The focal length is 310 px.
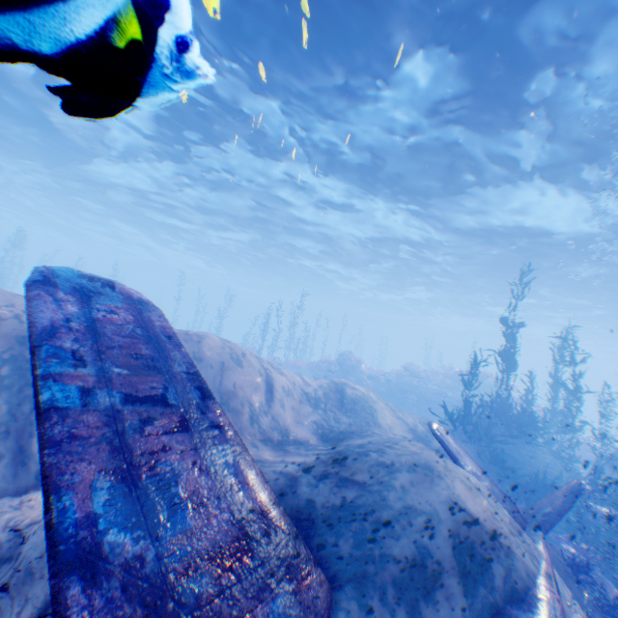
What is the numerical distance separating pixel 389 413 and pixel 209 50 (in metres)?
13.8

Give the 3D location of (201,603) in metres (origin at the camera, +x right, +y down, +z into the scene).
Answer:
(-0.91, 2.49, 2.61)

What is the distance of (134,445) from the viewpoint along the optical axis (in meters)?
3.16

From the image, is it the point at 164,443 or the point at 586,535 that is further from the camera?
the point at 586,535

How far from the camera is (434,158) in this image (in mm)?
13617

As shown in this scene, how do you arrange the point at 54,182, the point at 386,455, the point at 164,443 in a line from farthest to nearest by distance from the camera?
1. the point at 54,182
2. the point at 386,455
3. the point at 164,443

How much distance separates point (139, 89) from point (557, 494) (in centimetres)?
957

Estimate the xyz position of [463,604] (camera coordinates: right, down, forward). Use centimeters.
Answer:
(188, 361, 377)

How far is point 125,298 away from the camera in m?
4.60

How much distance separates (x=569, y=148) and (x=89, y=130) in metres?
23.5

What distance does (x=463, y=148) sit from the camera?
12.6m

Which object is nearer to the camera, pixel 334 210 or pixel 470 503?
pixel 470 503

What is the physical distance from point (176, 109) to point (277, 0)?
7.68 meters

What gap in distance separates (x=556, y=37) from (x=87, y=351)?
12490 mm

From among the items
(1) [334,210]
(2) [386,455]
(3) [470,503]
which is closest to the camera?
(3) [470,503]

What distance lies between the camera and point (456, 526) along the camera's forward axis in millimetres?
4395

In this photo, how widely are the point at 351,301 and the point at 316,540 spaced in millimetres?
53896

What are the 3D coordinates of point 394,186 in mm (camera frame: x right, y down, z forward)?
(4559, -6516, 16484)

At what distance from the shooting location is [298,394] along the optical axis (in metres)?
8.80

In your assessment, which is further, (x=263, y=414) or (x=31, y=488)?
(x=263, y=414)

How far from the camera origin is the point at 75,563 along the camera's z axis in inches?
88.1

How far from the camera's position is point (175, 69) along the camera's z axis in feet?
2.37

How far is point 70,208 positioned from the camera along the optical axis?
35.8 m
